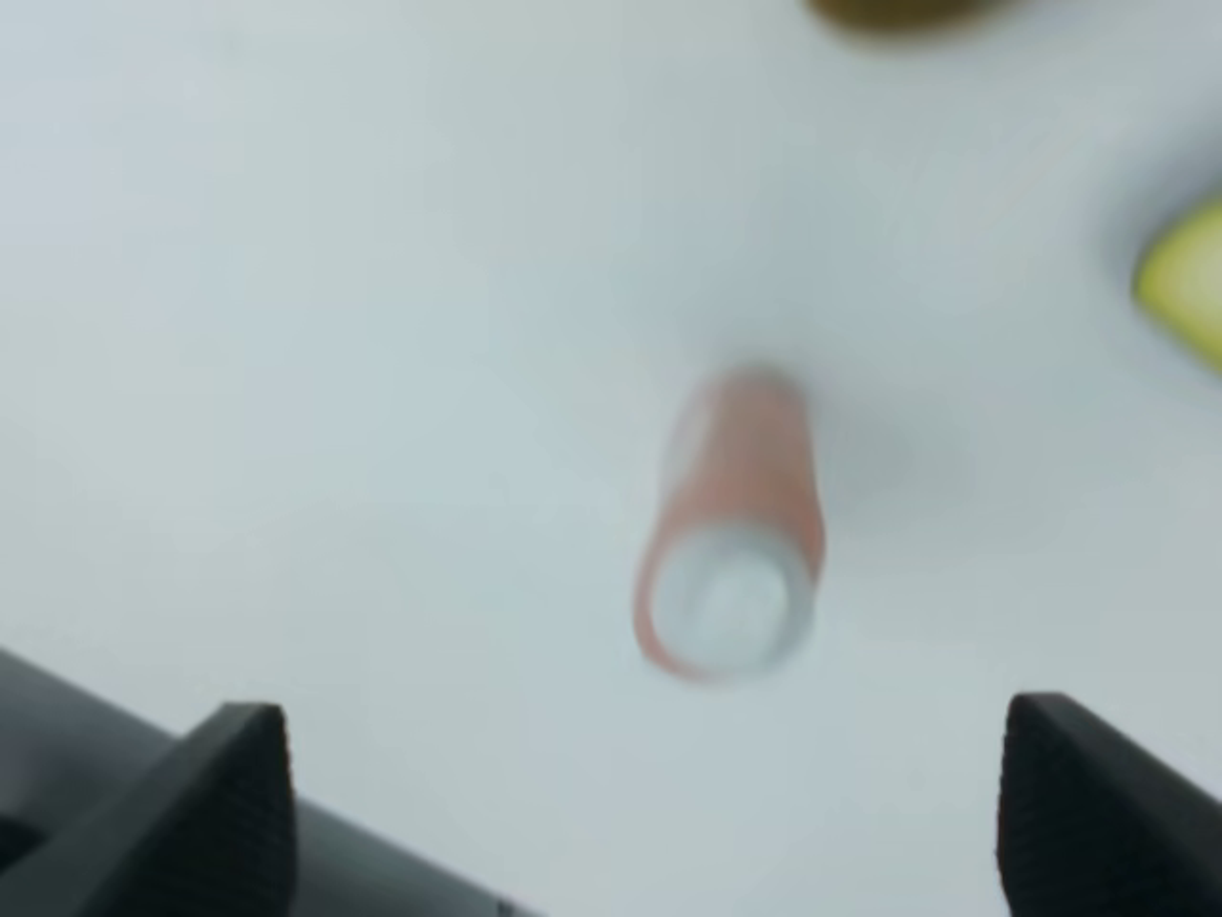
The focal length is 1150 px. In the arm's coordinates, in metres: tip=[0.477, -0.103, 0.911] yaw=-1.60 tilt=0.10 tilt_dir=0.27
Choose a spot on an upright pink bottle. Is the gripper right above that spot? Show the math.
Upright pink bottle: pixel (734, 526)
Spot straight below the gripper: (644, 378)
Gap right in the picture ≈ 0.015 m
Gap up in the picture ≈ -0.003 m
Picture right, in the arm's axes = (cos(yaw), sin(yaw)) = (cos(-1.60), sin(-1.60)) = (-0.029, -1.000)
Picture up, in the arm's axes = (-sin(yaw), cos(yaw)) = (1.000, -0.029)
Move = gap right × picture right + gap up × picture up = 0.015 × (-0.029, -1.000) + (-0.003) × (1.000, -0.029) = (-0.003, -0.015) m
Target = tip + move = (0.477, -0.103) + (-0.003, -0.015) = (0.474, -0.118) m
Length of the move = √((-0.003)² + (-0.015)²) = 0.015 m
Lined up (within 0.02 m)? 0.015 < 0.02, so yes
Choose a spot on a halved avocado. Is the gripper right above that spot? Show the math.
Halved avocado: pixel (1192, 279)
Spot straight below the gripper: (644, 378)
Gap right in the picture ≈ 0.119 m
Gap up in the picture ≈ 0.027 m
Picture right, in the arm's axes = (cos(yaw), sin(yaw)) = (cos(-1.60), sin(-1.60)) = (-0.029, -1.000)
Picture up, in the arm's axes = (-sin(yaw), cos(yaw)) = (1.000, -0.029)
Move = gap right × picture right + gap up × picture up = 0.119 × (-0.029, -1.000) + 0.027 × (1.000, -0.029) = (0.024, -0.120) m
Target = tip + move = (0.477, -0.103) + (0.024, -0.120) = (0.501, -0.223) m
Length of the move = √(0.024² + (-0.120)²) = 0.122 m
Lined up (within 0.02 m)? 0.122 ≥ 0.02, so no
